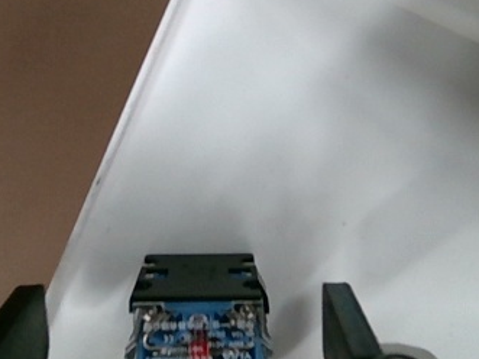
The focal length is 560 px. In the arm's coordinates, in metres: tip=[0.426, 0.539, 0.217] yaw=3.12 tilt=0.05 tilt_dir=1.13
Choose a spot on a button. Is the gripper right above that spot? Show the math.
Button: at (194, 345)
Where the gripper would land: (183, 300)
Error right in the picture ≈ 0.005 m
Error up in the picture ≈ 0.002 m
Picture right, in the arm's axes = (cos(yaw), sin(yaw)) = (cos(3.12), sin(3.12)) = (-1.000, 0.022)
Picture up, in the arm's axes = (-sin(yaw), cos(yaw)) = (-0.022, -1.000)
Move = error right × picture right + error up × picture up = 0.005 × (-1.000, 0.022) + 0.002 × (-0.022, -1.000) = (-0.005, -0.002) m
New position = tip + move = (0.426, 0.539) + (-0.005, -0.002) = (0.421, 0.537) m
Distance to move = √((-0.005)² + (-0.002)²) = 0.005 m
Lined up (within 0.02 m)? 0.005 < 0.02, so yes
